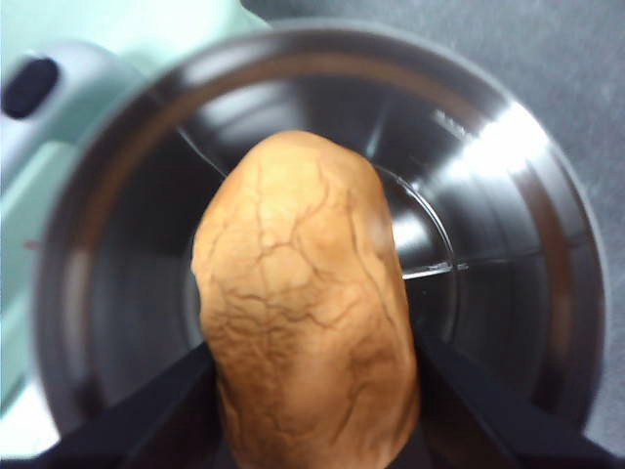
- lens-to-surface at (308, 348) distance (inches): 3.6
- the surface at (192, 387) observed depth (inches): 3.5
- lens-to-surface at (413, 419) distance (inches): 3.8
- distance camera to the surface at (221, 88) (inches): 5.2
